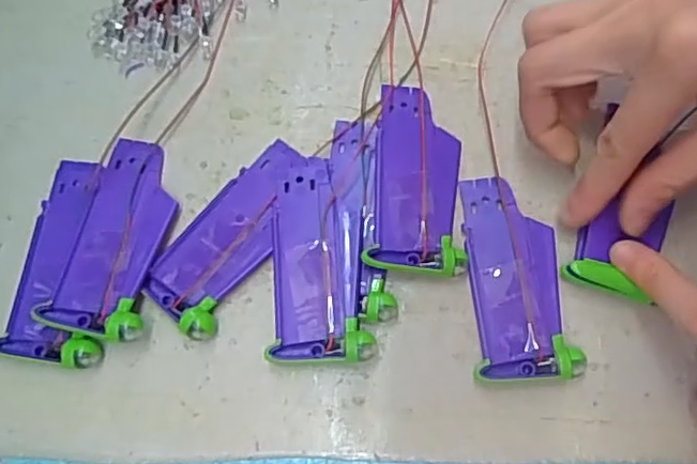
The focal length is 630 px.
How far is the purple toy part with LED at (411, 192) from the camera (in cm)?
28.1
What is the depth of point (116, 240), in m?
0.266
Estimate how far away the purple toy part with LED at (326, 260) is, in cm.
27.0
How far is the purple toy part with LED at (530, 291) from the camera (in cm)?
27.0
